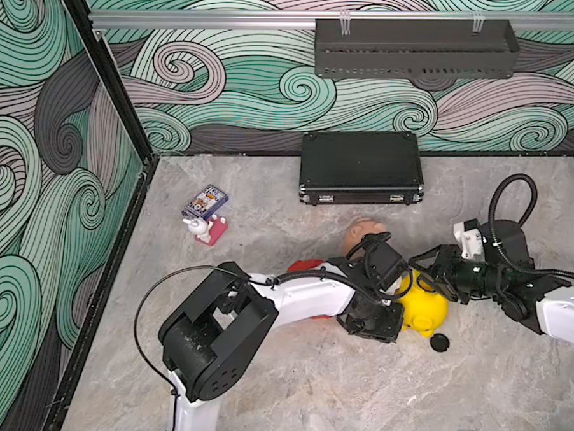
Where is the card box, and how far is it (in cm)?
(210, 198), 112.2 cm
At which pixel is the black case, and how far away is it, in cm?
(346, 167), 116.4 cm
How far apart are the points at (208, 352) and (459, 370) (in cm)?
54.6
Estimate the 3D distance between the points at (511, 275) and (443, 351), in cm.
27.6
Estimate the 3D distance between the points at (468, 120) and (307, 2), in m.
0.52
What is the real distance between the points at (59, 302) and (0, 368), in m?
0.17
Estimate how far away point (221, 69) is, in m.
1.09
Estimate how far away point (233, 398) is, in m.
0.84
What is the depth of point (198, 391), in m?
0.48
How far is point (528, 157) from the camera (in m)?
1.25
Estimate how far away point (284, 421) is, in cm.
81.7
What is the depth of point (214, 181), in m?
1.18
